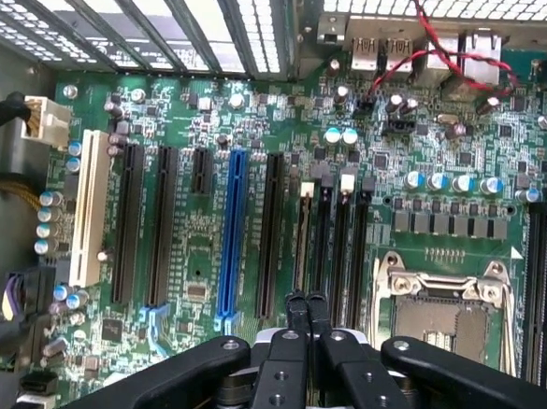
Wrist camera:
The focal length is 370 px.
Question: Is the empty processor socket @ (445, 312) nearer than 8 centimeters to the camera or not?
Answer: nope

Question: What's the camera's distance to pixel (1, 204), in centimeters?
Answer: Looks like 19.4 centimeters.

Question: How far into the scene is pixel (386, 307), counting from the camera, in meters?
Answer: It's 0.199 meters away.

